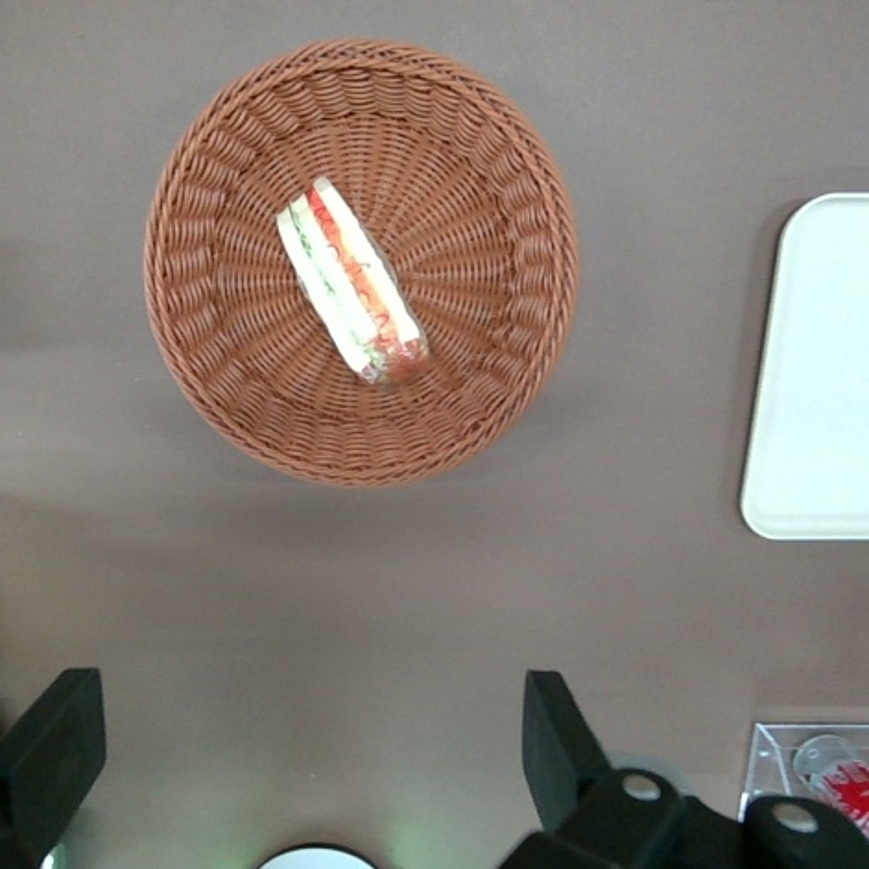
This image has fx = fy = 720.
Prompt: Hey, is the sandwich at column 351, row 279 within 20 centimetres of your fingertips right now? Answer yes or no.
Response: No.

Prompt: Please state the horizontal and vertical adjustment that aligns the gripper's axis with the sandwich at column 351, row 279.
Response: 0.1 centimetres right and 11.1 centimetres up.

